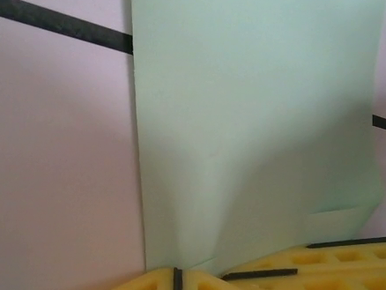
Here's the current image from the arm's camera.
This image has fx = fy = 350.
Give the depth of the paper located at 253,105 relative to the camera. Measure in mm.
99 millimeters
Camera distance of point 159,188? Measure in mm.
86 millimeters
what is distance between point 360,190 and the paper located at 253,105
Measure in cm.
7 centimeters
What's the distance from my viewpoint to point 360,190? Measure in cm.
14 centimeters
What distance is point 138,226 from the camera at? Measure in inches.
3 inches
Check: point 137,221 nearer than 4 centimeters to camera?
no
